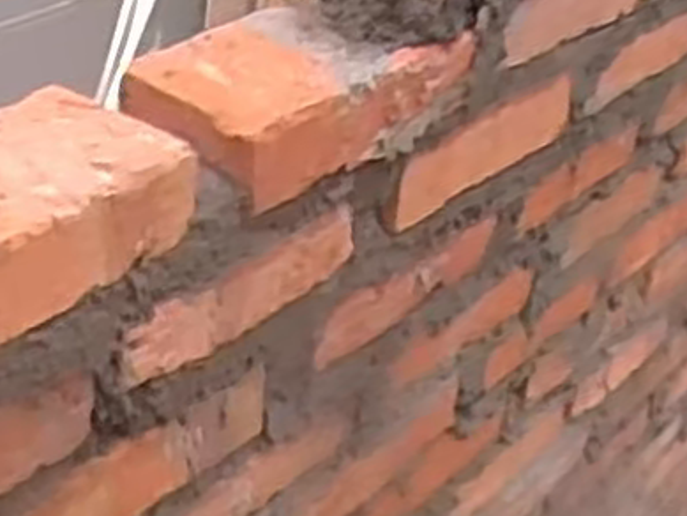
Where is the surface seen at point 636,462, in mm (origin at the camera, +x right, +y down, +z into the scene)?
(259, 180, 1135)

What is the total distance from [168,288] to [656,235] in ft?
1.664

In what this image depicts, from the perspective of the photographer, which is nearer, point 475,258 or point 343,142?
point 343,142

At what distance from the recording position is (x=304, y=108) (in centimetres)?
50.8

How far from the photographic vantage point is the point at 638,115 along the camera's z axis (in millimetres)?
772

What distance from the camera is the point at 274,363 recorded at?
22.66 inches

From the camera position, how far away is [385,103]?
1.790 feet

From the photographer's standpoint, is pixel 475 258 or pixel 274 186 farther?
pixel 475 258

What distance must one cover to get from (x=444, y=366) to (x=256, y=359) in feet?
0.599

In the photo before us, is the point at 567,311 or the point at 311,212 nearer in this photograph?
the point at 311,212

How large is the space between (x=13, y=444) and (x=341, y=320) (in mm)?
193

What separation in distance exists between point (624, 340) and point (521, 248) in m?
0.251

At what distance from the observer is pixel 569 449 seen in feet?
3.173

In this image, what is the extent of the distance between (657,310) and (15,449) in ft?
2.101

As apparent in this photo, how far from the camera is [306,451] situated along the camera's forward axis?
0.634 meters

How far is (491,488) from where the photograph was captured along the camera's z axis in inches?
34.40

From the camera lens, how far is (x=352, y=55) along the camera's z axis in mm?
547

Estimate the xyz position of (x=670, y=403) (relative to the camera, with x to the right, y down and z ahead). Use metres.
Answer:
(0.289, 0.129, 1.136)

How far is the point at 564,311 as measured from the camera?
32.62 inches

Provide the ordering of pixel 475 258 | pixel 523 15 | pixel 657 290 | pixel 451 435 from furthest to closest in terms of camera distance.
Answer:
1. pixel 657 290
2. pixel 451 435
3. pixel 475 258
4. pixel 523 15

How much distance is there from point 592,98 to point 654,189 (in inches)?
7.01

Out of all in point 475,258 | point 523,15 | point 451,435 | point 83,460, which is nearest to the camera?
point 83,460

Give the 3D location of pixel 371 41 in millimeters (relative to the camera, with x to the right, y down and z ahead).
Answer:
(12, -95, 557)
